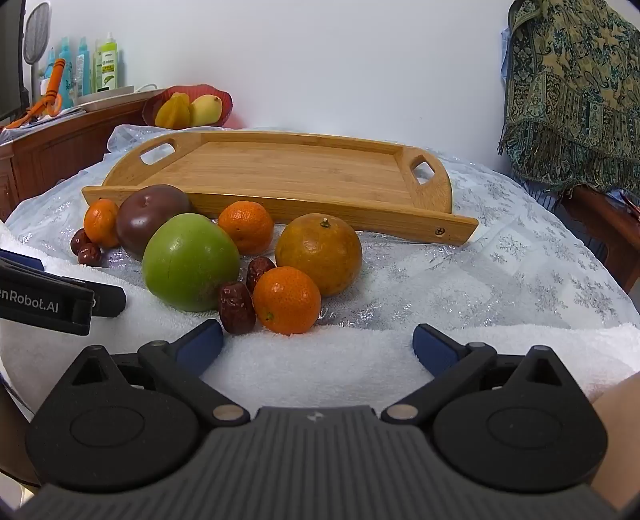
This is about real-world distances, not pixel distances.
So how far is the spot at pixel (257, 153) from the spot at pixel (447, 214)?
27 cm
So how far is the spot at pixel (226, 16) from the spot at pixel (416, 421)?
89 cm
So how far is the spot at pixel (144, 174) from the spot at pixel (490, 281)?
37 cm
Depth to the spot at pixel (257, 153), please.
39 cm
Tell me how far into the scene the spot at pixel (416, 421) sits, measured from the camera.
5 cm
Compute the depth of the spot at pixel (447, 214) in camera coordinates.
22 cm
